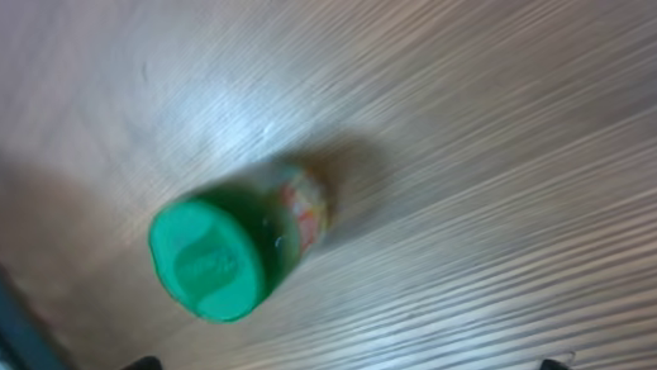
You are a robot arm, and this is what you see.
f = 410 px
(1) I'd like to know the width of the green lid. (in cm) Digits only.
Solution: 6.1
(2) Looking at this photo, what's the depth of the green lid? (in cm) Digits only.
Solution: 18.8
